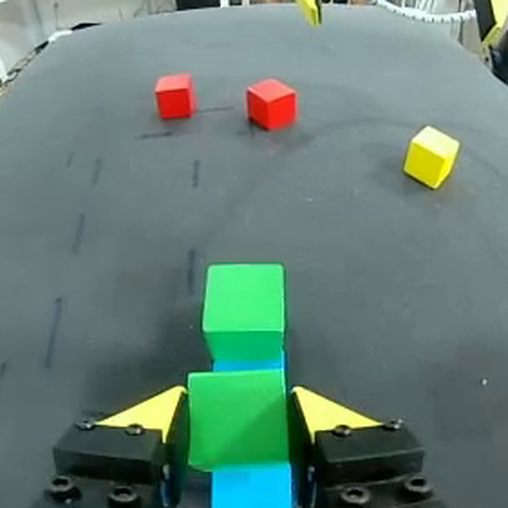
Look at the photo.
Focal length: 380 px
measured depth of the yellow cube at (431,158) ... 24.5 centimeters
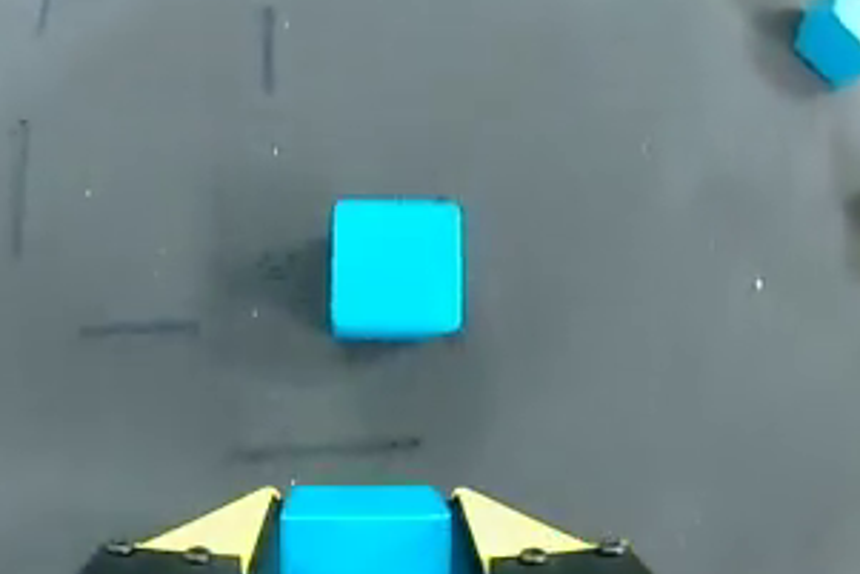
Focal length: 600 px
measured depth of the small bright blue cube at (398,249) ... 14.1 centimeters
